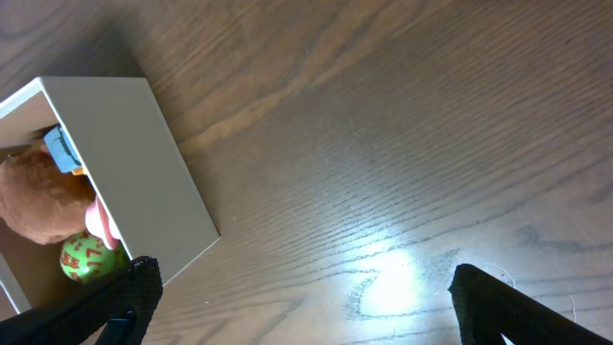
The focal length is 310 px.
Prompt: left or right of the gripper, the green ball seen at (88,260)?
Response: left

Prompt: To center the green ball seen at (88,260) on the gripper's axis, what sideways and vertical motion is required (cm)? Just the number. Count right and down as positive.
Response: (-22.9, 15.0)

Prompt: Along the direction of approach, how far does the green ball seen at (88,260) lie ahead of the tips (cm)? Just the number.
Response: 18.4

